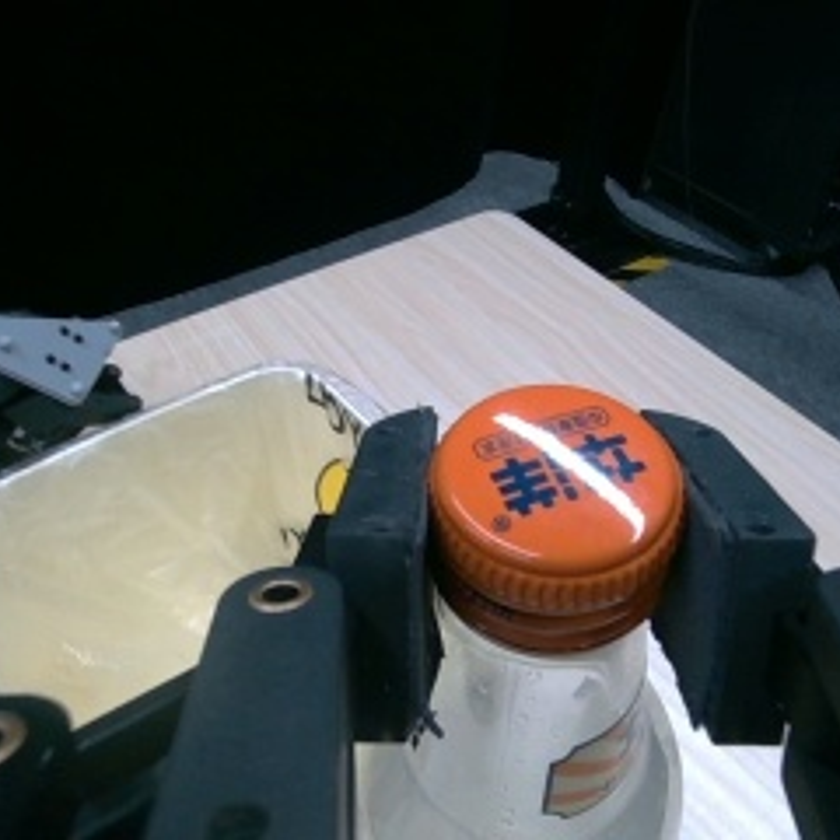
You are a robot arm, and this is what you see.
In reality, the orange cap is 2.6 centimetres wide.
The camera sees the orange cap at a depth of 8.2 centimetres.
